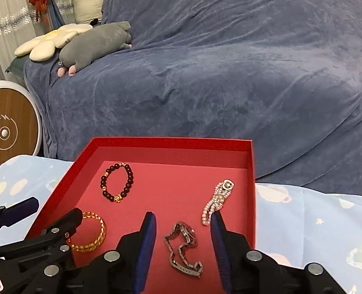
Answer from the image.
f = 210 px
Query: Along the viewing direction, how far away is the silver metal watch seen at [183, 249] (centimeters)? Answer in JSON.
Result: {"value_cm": 19.6}
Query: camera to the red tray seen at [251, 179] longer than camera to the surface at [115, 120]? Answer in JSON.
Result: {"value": false}
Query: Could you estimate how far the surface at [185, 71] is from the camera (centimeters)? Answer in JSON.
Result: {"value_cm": 67.9}
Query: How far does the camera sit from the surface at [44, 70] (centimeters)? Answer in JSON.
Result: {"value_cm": 89.1}
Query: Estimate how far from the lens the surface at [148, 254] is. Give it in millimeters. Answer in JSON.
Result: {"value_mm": 87}
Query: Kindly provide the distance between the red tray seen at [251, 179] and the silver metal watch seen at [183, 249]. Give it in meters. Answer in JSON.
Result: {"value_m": 0.104}
